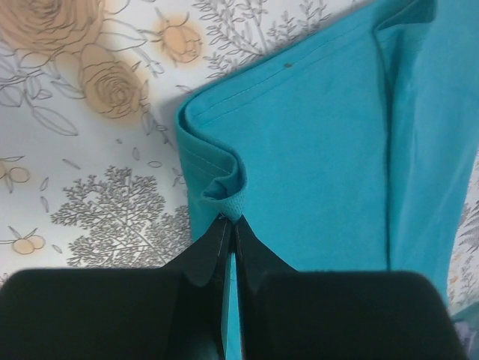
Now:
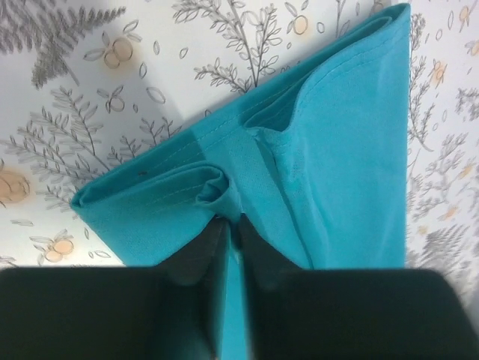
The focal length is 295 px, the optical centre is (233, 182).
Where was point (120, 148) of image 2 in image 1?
[280, 24]
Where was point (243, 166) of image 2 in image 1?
[369, 68]
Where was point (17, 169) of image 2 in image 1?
[196, 26]
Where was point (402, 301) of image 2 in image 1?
on the gripper
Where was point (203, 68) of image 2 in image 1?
out of view
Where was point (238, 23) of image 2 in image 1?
out of view
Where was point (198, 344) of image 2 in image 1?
on the gripper
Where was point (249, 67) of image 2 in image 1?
out of view
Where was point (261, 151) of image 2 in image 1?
[387, 54]
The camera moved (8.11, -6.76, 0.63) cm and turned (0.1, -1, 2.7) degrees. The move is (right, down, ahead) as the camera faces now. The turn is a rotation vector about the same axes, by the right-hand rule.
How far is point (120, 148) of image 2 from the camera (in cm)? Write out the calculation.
Same point in image 1: (280, 24)
Lens distortion: small
Corrected for the turn = (280, 24) rotated by (-0.1, 1, -2.7) degrees = (278, 22)
Disparity in x = 278 - 120 = 158 px
Pixels from centre = 278 - 233 = 45 px
Depth = (focal length * move right - pixels from centre * move ahead) / disparity = (295 * 8.11 - 45 * 0.63) / 158 = (2392.45 - 28.35) / 158 = 2364.1 / 158 = 15.0 cm
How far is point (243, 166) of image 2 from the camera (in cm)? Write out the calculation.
Same point in image 1: (369, 68)
Lens distortion: small
Corrected for the turn = (369, 68) rotated by (-0.1, 1, -2.7) degrees = (370, 61)
Disparity in x = 370 - 243 = 127 px
Pixels from centre = 370 - 233 = 137 px
Depth = (focal length * move right - pixels from centre * move ahead) / disparity = (295 * 8.11 - 137 * 0.63) / 127 = (2392.45 - 86.31) / 127 = 2306.14 / 127 = 18.2 cm
